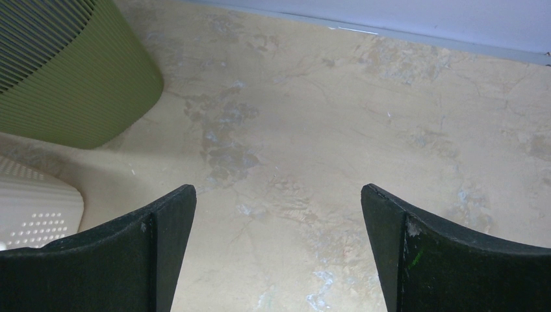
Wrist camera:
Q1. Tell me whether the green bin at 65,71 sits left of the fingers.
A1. yes

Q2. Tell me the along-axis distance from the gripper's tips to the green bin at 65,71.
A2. about 0.182m

